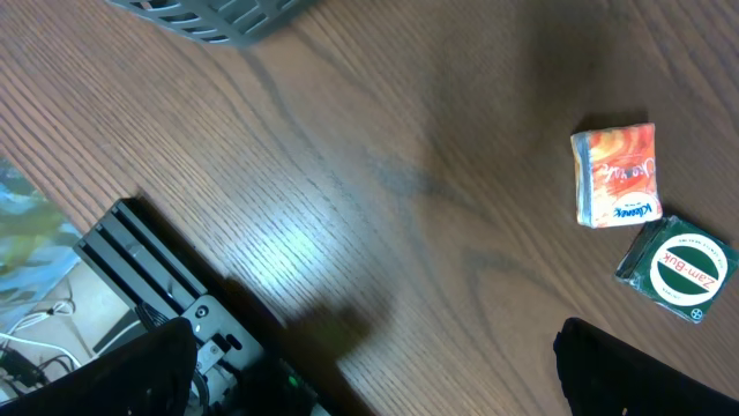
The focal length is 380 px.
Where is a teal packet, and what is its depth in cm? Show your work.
Pixel: (678, 265)
Opposite edges: (656, 302), (700, 229)
Apparent size = √((700 - 656)² + (302 - 229)²) = 85 px
Physical size ≈ 6.4 cm
Distance from the camera = focal length × physical size / apparent size = 380 × 6.4 / 85 = 28.6 cm
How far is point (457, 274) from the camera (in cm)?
31.4
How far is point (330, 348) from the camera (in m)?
0.323
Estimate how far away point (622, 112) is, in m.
0.300
